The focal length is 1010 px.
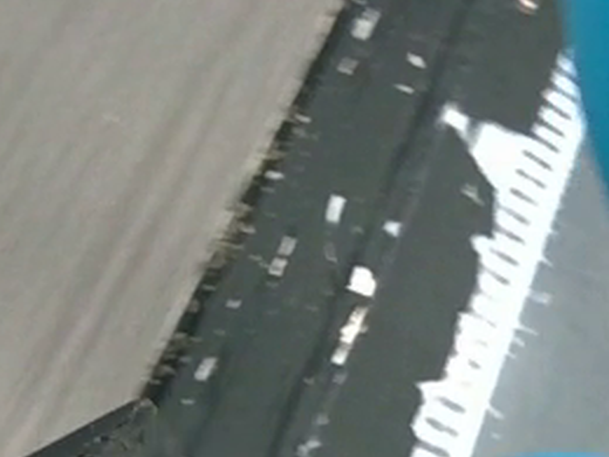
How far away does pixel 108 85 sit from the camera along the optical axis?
1.443 ft

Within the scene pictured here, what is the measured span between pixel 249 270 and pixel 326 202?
0.048 meters

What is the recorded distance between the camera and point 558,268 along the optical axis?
1.550ft

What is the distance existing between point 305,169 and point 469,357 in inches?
4.30

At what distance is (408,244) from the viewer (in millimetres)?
454

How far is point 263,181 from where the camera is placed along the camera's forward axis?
17.57 inches

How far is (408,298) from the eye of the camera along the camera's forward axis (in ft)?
1.461

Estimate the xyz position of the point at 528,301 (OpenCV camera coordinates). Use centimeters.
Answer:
(10.5, 3.4, 46.2)

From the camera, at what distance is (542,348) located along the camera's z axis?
45.7 cm

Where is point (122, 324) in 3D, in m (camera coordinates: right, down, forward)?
(-0.068, 0.038, 0.410)

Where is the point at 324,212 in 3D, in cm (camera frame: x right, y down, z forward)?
(1.1, -0.7, 44.9)

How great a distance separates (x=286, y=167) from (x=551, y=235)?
13.0 centimetres

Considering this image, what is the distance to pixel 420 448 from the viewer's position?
1.394 feet

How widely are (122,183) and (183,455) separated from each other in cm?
11.1

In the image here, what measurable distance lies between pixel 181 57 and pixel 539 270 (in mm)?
185

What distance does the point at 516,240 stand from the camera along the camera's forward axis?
1.542 feet

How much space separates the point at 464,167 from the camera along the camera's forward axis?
47.4 cm
